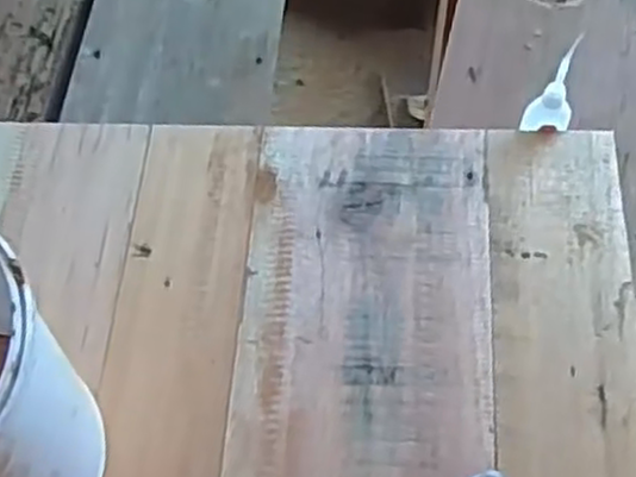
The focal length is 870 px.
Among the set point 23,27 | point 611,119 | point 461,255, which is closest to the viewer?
point 461,255

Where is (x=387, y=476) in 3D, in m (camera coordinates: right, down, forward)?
(0.045, 0.156, 0.566)

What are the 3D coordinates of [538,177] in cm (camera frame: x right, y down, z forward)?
(16.9, -4.6, 68.3)

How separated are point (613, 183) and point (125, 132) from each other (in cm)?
38.9

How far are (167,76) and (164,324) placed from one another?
10.51 inches

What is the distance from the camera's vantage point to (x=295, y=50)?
6.452 feet

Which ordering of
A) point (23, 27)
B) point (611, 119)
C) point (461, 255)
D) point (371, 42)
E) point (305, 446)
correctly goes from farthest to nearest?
point (371, 42)
point (23, 27)
point (611, 119)
point (461, 255)
point (305, 446)

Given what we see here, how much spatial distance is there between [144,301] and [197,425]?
0.107 m

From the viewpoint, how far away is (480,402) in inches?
23.20

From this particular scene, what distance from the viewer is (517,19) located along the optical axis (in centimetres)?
80.2

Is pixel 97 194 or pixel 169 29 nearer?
pixel 97 194

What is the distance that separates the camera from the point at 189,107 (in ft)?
2.525

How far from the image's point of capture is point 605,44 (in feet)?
2.590

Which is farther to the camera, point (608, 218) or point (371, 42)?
point (371, 42)

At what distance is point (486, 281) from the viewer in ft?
2.093

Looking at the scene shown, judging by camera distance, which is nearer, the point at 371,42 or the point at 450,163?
the point at 450,163

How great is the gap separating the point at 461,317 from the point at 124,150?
302mm

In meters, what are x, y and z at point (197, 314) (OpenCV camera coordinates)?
(-0.088, 0.056, 0.627)

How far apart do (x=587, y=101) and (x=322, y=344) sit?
32.0 cm

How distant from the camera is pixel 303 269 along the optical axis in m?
0.646

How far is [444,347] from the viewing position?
61.0 cm

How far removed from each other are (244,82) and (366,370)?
0.311 meters

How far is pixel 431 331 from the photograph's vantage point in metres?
0.618
